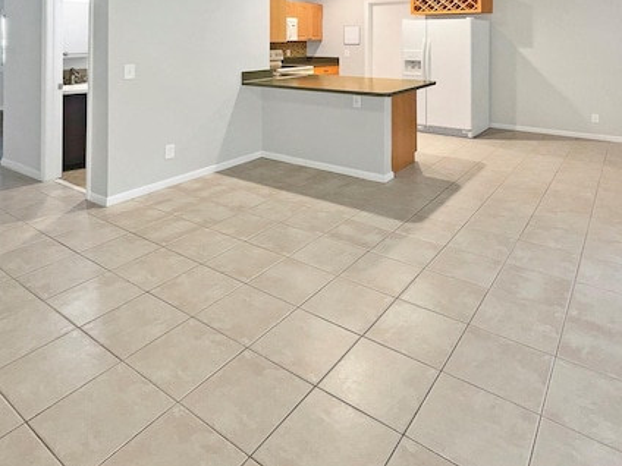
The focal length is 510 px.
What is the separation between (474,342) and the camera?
240 cm

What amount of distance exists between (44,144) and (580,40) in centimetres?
670

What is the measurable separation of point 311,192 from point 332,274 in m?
1.74

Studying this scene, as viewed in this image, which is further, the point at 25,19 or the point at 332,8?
the point at 332,8

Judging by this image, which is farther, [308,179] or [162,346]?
[308,179]

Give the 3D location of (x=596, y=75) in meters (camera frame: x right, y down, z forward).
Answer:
(3.80, -2.11, 6.78)

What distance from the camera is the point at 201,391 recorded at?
6.79 feet

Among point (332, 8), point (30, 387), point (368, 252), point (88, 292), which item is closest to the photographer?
point (30, 387)

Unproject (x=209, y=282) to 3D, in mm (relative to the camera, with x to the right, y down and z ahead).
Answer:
(-590, 281, 2979)

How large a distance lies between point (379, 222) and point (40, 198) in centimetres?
300

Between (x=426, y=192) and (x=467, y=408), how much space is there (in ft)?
9.51

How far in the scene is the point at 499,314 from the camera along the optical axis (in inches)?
104

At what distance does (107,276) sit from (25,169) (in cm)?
293

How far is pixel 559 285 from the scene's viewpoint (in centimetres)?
295

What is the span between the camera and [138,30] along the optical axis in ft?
14.0

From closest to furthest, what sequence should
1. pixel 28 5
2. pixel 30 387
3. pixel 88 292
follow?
1. pixel 30 387
2. pixel 88 292
3. pixel 28 5

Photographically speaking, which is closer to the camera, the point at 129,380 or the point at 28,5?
the point at 129,380

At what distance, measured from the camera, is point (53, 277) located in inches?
119

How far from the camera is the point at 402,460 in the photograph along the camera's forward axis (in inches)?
68.6

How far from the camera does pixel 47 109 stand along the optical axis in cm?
483

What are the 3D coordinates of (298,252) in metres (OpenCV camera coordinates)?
(-0.08, 0.13, 3.39)

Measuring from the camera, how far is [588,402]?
202 centimetres

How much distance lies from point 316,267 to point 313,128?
265cm
